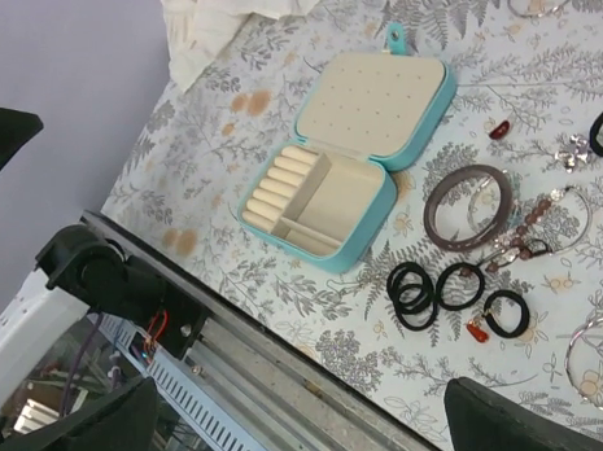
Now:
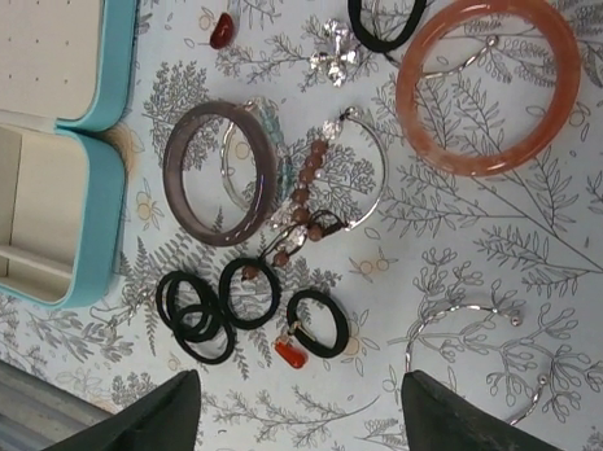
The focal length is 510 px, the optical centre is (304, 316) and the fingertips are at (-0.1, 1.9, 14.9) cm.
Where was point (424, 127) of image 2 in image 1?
out of view
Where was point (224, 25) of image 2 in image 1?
[503, 127]
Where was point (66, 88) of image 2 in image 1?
[386, 139]
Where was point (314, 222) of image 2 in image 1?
[526, 247]
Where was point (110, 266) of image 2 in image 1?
[359, 254]
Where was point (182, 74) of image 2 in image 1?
[460, 150]
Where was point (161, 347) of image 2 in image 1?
[373, 315]
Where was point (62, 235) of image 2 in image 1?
[337, 225]
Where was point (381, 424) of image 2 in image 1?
[533, 396]
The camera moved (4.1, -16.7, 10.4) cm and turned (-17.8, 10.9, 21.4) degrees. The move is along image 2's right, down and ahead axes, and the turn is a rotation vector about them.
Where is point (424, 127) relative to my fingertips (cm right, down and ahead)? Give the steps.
Match in image 1: out of view, so can't triangulate
Depth by eye ≈ 23.7 cm
Right of the camera = (x - centre x) · depth / focal length = (424 - 304) · 23.7 / 510 = 5.6 cm
Down from the camera = (y - centre y) · depth / focal length = (127 - 316) · 23.7 / 510 = -8.8 cm
From the fingertips = (right, down, depth) - fingertips = (5.6, -8.8, 23.7) - (-0.1, 1.9, 14.9) = (5.7, -10.7, 8.8) cm
Is that point where the fingertips would close? no
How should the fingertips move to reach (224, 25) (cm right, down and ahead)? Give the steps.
Match in image 1: (503, 127)
Lens distortion: small
With the camera's turn undone = (503, 127) rotated by (17.8, -10.9, -21.4) degrees = (302, -123)
Shift in y = -123 - 25 = -148 px
Pixels from centre = -123 - 316 = -439 px
Depth = (focal length · move down - pixels from centre · move ahead) / shift = (510 · (-16.7) - (-439) · 10.4) / (-148) = (-8517 - (-4565.6)) / (-148) = -3951.4 / (-148) = 26.7 cm
Right of the camera ≈ -4.2 cm
Down from the camera ≈ -15.5 cm
From the fingertips = (right, down, depth) - fingertips = (-4.2, -15.5, 26.7) - (-0.1, 1.9, 14.9) = (-4.1, -17.4, 11.8) cm
Is that point where the fingertips would close? no
